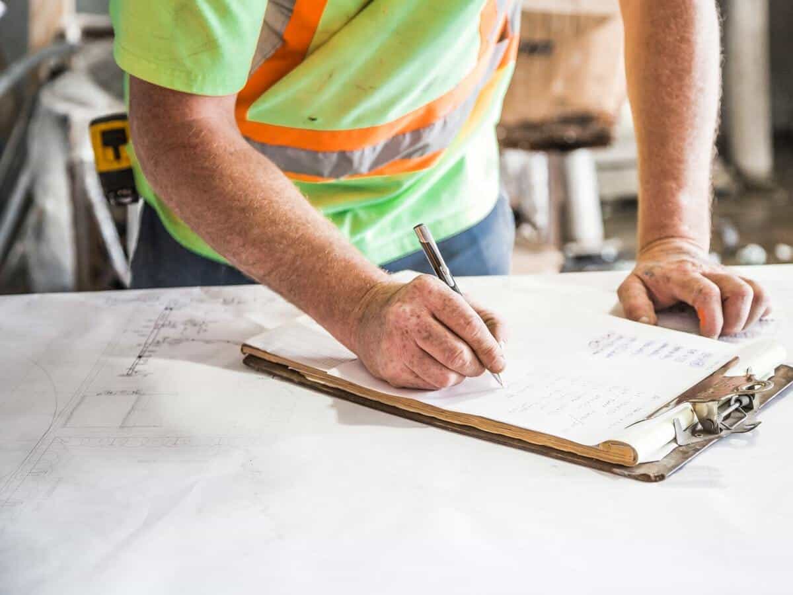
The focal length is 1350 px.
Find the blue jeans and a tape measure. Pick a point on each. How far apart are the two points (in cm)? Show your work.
Blue jeans: at (207, 272), depth ≈ 124.5 cm
Tape measure: at (113, 158), depth ≈ 123.4 cm
Gap in the image plane ≈ 13.5 cm
Depth gap = 124.5 - 123.4 = 1.1 cm
Distance = √(gap in the image plane² + depth gap²) = √(13.5² + 1.1²) = 13.5 cm
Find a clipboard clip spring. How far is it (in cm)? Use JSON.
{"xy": [724, 412], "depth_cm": 84.8}
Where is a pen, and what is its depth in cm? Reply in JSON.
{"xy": [440, 266], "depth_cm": 95.3}
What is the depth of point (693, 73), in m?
1.151
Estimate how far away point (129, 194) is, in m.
1.251
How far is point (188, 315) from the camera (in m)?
1.080
